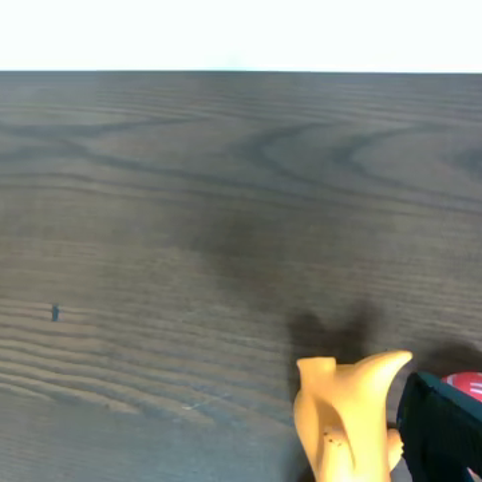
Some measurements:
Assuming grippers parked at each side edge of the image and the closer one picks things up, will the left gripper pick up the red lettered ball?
no
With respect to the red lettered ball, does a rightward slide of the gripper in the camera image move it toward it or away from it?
toward it
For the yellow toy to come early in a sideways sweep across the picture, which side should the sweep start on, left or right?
right
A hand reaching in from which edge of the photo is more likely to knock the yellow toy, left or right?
right
